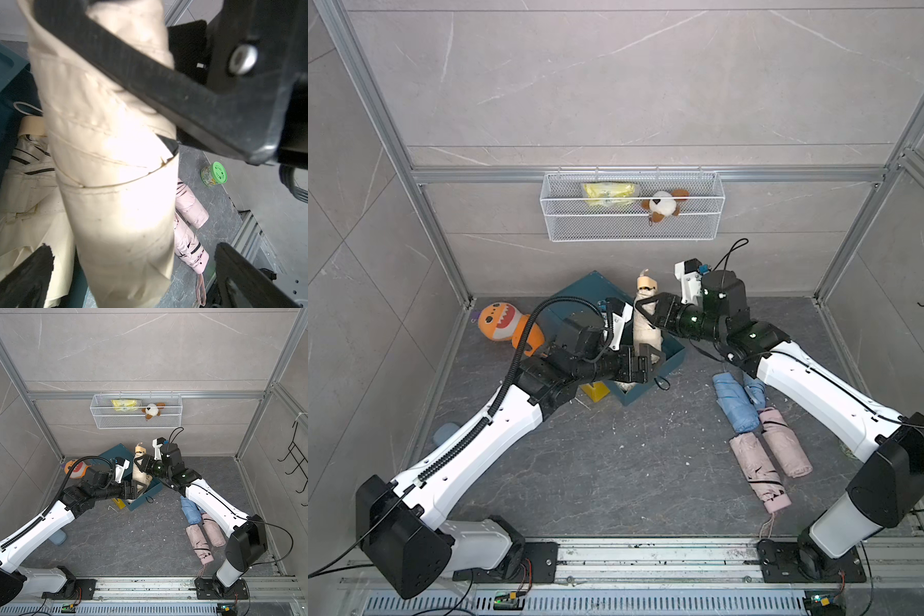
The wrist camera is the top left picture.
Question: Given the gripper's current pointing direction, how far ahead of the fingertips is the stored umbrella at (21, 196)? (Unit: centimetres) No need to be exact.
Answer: 6 centimeters

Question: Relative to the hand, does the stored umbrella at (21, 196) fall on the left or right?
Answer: Left

